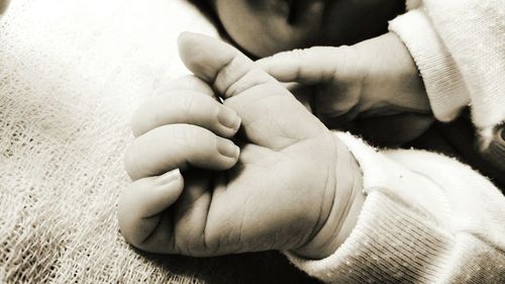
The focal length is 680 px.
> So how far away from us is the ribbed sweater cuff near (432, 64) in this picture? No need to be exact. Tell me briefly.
257 millimeters or so.
